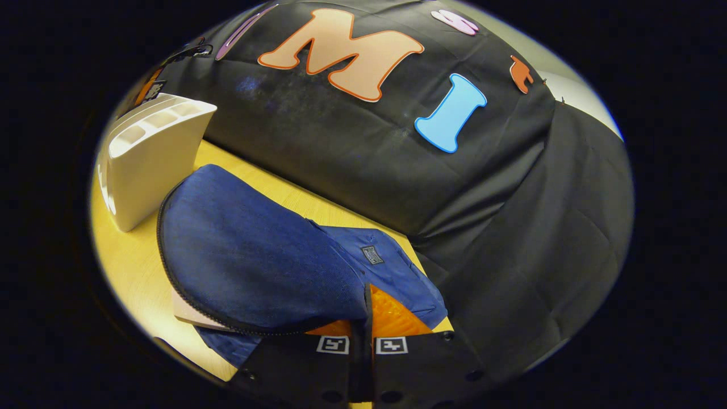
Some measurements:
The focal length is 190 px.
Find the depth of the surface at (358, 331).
8.2 cm
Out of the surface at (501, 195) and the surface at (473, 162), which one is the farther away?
The surface at (501, 195)
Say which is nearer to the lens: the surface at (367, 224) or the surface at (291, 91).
The surface at (291, 91)
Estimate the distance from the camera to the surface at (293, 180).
50.6 cm
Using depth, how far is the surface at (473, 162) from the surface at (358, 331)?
63.9 cm
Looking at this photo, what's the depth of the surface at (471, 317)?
55.2 cm
